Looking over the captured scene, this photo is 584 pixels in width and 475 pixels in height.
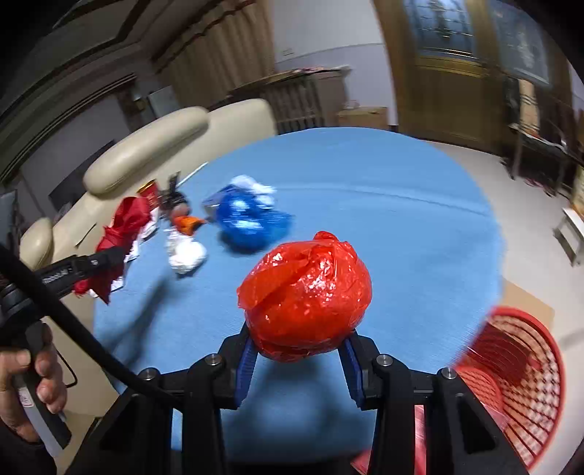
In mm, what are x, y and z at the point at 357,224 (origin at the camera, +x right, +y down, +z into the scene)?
(83, -43, 287)

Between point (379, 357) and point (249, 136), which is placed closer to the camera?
point (379, 357)

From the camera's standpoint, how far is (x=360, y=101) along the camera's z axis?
2033mm

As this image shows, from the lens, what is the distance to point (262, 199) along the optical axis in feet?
1.184

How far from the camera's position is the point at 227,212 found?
0.968 ft

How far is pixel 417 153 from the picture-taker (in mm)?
408

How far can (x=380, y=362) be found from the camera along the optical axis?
0.240 ft

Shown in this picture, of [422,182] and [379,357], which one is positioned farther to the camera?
[422,182]

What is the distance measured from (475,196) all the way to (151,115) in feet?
16.505

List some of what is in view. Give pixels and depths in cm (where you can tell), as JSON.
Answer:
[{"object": "blue bag", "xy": [248, 223], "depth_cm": 28.1}, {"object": "white crumpled wad", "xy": [186, 254], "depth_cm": 29.2}, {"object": "shiny red plastic bag ball", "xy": [305, 298], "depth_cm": 8.5}, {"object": "red mesh basket", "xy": [511, 369]}]

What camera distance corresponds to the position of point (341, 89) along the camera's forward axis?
1.904 meters

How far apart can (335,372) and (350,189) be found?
28.7 centimetres

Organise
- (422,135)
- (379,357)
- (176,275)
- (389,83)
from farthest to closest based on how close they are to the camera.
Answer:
1. (422,135)
2. (389,83)
3. (176,275)
4. (379,357)

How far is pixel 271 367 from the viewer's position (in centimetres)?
18.3

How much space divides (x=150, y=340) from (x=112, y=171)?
0.586m

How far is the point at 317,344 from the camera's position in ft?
0.285

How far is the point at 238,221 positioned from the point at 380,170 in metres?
0.280

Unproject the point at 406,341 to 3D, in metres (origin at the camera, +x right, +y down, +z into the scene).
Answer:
(0.095, 0.071, 0.165)
